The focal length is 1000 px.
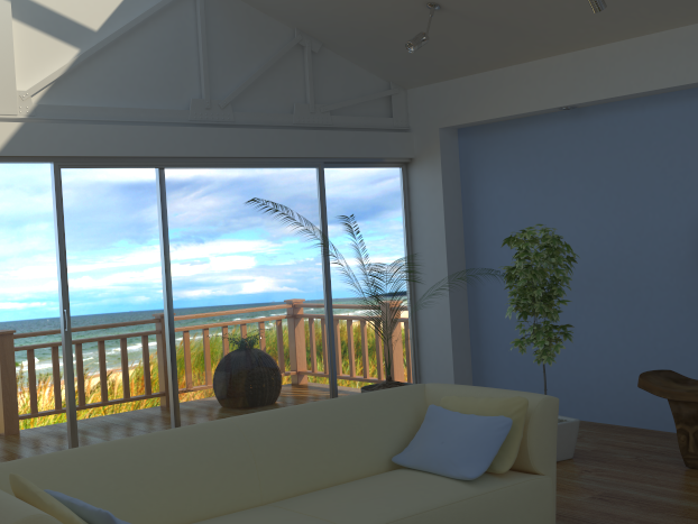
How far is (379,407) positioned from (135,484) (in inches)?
50.0

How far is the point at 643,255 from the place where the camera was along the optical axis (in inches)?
256

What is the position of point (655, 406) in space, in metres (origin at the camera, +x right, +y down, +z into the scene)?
(2.03, 0.96, 6.51)

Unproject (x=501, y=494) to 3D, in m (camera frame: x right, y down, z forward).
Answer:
(0.63, 0.96, 4.09)

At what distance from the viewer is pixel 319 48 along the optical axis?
743 centimetres

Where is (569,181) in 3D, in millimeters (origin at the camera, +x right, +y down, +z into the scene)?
(1557, -570, 6957)

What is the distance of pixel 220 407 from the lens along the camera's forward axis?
690 centimetres

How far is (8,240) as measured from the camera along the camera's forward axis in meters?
12.4

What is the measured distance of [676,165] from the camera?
6.27 meters

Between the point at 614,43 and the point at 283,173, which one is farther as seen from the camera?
the point at 283,173

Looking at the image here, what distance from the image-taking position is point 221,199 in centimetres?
693

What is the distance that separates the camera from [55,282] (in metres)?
12.6

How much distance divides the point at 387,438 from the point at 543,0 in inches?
118

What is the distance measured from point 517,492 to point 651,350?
271 centimetres

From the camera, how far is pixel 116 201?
6.45 metres

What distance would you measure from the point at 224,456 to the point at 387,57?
415 centimetres

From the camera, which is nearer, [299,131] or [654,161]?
[654,161]

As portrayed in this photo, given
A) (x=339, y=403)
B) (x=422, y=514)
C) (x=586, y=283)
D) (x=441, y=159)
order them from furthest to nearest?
(x=441, y=159)
(x=586, y=283)
(x=339, y=403)
(x=422, y=514)

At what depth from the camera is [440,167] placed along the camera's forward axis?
771cm

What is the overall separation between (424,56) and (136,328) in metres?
2.83

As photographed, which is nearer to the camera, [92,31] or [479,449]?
[479,449]

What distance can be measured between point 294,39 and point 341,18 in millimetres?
478

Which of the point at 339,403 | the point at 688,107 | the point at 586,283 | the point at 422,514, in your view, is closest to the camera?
the point at 422,514
